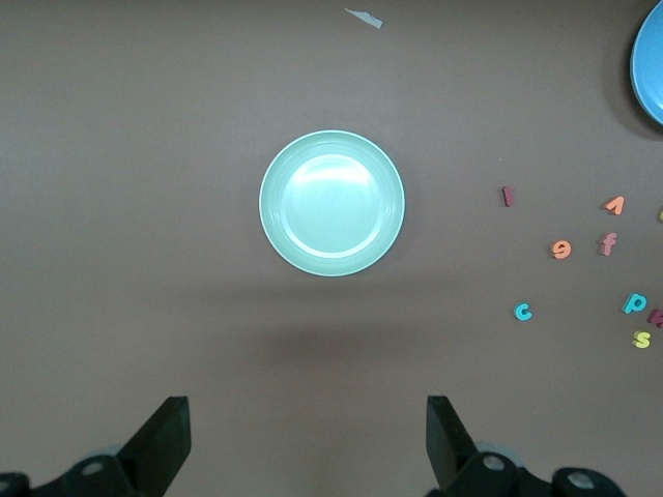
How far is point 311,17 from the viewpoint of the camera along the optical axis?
539 mm

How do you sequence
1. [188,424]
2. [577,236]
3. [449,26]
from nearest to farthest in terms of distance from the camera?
[188,424], [449,26], [577,236]

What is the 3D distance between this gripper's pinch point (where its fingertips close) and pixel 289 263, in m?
0.423

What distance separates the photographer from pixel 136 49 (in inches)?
21.37

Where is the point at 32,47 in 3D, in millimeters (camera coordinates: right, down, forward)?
(-410, -280, 542)

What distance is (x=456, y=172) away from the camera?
0.566 meters

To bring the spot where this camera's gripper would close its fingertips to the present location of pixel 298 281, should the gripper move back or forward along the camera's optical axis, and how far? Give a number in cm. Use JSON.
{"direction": "forward", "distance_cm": 42.1}

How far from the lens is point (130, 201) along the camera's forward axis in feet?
1.867

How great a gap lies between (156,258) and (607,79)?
0.683 meters

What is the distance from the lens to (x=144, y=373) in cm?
60.2

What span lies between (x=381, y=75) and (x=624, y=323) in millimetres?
512

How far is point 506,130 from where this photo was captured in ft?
1.835

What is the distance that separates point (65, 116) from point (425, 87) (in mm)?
501

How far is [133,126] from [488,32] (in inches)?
19.94

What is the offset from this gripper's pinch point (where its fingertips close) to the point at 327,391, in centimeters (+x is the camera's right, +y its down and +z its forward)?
(0.0, 14.8, 44.3)

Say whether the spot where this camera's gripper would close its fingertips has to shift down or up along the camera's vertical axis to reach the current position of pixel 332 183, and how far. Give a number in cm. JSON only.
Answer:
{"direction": "up", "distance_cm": 15.9}

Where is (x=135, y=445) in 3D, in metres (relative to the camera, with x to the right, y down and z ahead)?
(-0.058, 0.056, 0.116)

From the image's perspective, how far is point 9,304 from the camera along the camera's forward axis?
0.588 m

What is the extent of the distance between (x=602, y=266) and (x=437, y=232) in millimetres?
251

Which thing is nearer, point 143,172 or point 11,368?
point 143,172

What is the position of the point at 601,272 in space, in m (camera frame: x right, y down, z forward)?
(0.393, 0.029, 0.586)

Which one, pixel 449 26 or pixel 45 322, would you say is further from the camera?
pixel 45 322

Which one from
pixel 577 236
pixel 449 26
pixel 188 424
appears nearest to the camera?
pixel 188 424

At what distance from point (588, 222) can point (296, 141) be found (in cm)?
43.3

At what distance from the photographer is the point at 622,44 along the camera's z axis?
1.787 ft

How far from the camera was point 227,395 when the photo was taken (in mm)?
607

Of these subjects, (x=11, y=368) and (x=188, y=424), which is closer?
(x=188, y=424)
